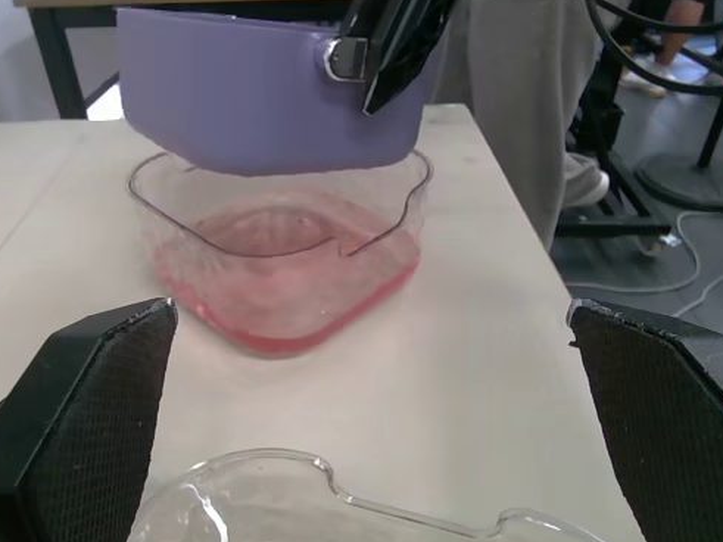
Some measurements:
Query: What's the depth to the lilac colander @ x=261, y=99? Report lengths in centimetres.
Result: approximately 24.2cm
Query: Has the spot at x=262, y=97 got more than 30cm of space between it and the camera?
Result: no
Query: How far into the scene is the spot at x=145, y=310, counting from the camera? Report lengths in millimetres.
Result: approximately 87mm
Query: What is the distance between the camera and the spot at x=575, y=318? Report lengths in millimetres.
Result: approximately 99mm
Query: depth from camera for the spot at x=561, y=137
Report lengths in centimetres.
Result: approximately 99.9cm
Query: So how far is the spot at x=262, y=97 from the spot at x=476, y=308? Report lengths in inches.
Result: approximately 7.3in
